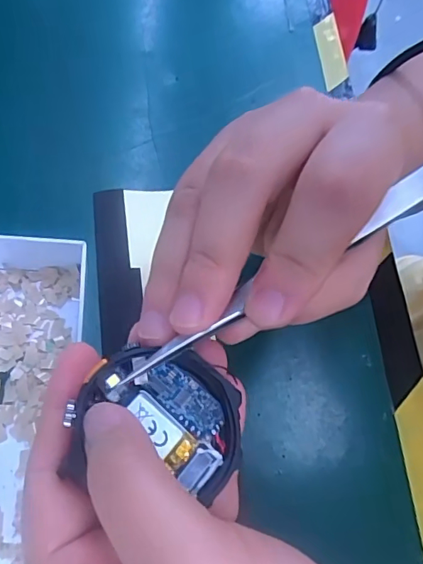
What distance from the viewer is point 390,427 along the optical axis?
0.240 metres

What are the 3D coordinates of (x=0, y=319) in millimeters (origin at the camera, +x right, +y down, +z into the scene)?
(-103, 19, 220)

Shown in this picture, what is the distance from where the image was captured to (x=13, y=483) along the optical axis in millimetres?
186

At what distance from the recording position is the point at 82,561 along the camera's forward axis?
0.114 metres

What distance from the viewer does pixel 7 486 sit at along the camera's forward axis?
18.5 cm

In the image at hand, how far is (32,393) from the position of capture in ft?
0.674

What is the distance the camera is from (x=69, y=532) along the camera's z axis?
0.119 m

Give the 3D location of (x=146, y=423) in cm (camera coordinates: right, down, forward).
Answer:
(-2.0, 4.2, 13.6)

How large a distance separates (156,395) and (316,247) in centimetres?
6.1

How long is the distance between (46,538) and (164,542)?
43 mm

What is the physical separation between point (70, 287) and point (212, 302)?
12.4 centimetres

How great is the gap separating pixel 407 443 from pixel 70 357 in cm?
16.8

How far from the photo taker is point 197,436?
0.140 metres

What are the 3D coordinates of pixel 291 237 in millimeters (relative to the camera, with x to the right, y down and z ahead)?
(19, -11, 133)

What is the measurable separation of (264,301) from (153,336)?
0.111ft

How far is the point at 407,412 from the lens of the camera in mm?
243

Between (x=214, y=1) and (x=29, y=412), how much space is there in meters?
0.513

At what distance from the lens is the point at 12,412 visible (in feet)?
0.655
